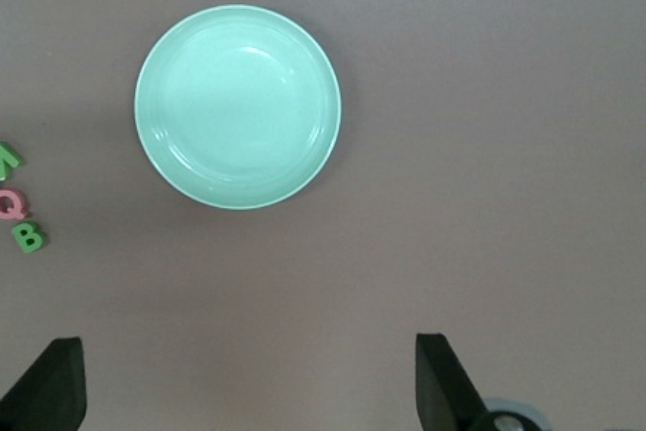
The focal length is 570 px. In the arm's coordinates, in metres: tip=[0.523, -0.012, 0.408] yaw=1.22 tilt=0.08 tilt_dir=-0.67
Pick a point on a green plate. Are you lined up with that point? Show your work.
Green plate: pixel (236, 93)
Going straight down, the gripper lands at: (281, 124)
Offset right in the image: about -0.044 m
Offset up in the image: about 0.031 m
Image right, in the arm's axes = (cos(yaw), sin(yaw)) = (cos(1.22), sin(1.22)) = (0.344, 0.939)
Image up, in the arm's axes = (-sin(yaw), cos(yaw)) = (-0.939, 0.344)
Move = offset right * image right + offset up * image up = -0.044 * (0.344, 0.939) + 0.031 * (-0.939, 0.344) = (-0.044, -0.031) m
Target = tip + move = (0.523, -0.012) + (-0.044, -0.031) = (0.479, -0.043) m
Length of the move = sqrt((-0.044)^2 + (-0.031)^2) = 0.054 m
Lined up (within 0.02 m)? 0.054 >= 0.02, so no
